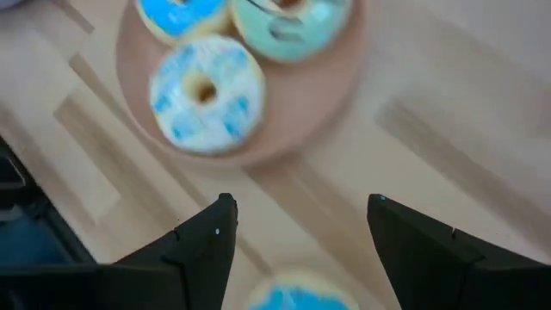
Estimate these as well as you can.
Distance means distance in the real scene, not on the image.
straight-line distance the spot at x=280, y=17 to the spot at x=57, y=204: 9 inches
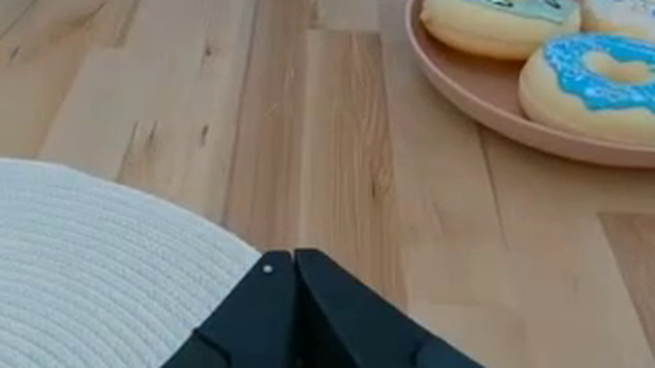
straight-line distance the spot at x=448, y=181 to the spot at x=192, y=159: 5 inches
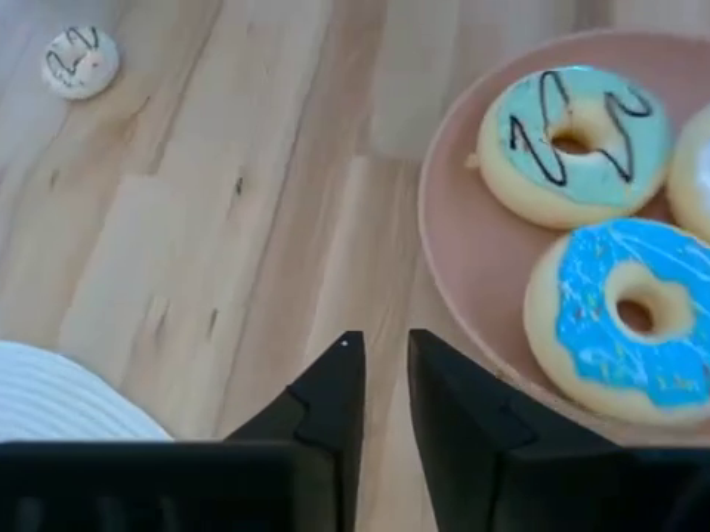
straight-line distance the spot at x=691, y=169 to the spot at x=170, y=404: 10 inches
